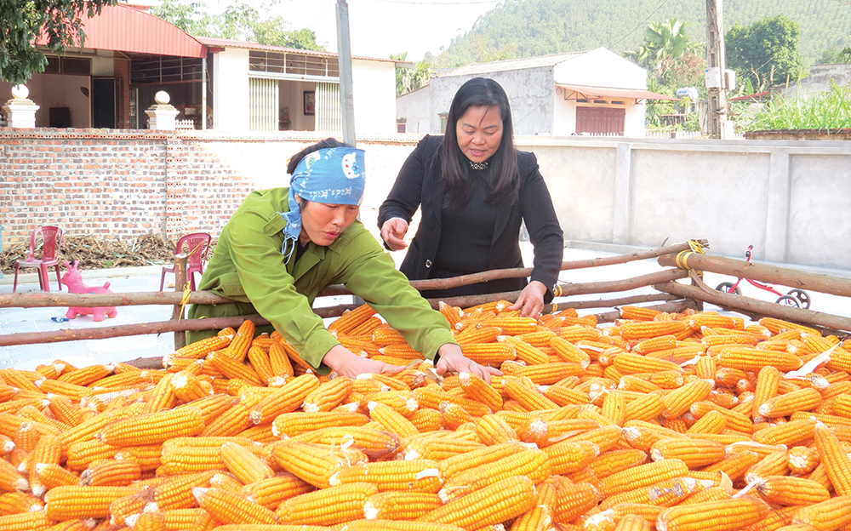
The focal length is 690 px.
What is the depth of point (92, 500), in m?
1.722
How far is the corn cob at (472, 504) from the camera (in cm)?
158.3
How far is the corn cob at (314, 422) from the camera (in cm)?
200.6
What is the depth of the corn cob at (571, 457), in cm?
185.4
